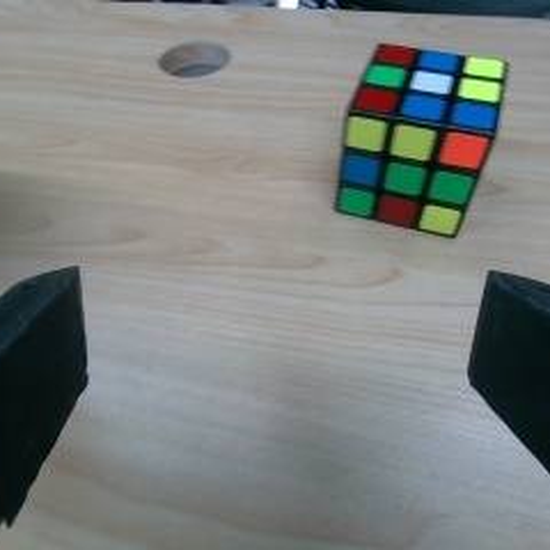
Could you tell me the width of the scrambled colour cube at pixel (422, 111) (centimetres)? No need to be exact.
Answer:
My estimate is 5 cm.
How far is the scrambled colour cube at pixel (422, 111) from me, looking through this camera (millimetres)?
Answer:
I'd estimate 190 mm.
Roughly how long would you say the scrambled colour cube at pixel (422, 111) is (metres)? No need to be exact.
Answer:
0.08 m or so.
